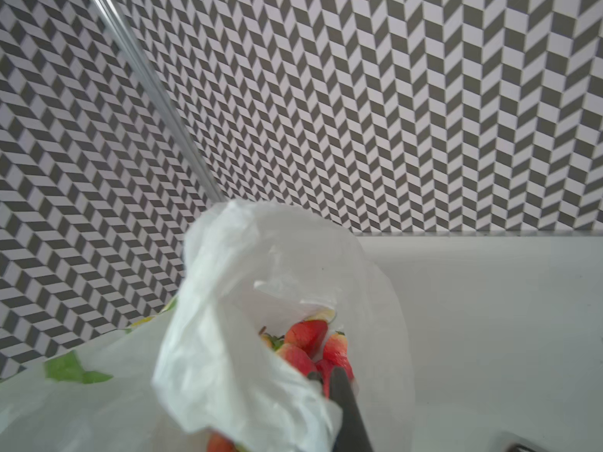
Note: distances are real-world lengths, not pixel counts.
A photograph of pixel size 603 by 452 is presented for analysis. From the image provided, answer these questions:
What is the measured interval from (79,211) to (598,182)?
89.2cm

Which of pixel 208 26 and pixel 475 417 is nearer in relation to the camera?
pixel 475 417

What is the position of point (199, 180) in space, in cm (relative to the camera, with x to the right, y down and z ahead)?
(-27.5, -11.4, 69.7)

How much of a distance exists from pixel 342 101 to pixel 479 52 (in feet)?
0.672

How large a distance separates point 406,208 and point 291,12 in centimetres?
39.5

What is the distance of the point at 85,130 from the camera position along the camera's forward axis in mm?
502

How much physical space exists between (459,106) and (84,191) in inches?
27.24

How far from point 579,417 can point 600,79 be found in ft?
1.252

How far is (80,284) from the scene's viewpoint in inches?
20.10

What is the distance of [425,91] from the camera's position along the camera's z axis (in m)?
0.412

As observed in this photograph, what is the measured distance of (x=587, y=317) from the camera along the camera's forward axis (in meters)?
0.315

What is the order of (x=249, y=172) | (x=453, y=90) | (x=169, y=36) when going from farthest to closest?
(x=249, y=172), (x=169, y=36), (x=453, y=90)

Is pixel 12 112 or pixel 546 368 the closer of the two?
pixel 546 368

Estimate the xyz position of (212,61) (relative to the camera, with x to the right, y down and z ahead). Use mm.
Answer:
(-177, -307, 511)

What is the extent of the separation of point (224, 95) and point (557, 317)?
2.129ft

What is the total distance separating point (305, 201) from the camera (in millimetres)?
645

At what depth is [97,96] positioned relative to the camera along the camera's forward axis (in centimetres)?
51.4

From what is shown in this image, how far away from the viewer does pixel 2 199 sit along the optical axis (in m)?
0.417

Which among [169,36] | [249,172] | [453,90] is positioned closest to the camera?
[453,90]

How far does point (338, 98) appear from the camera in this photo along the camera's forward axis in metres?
0.465

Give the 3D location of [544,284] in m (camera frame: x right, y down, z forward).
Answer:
(0.338, 0.076, 0.361)

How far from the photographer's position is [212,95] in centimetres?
56.2
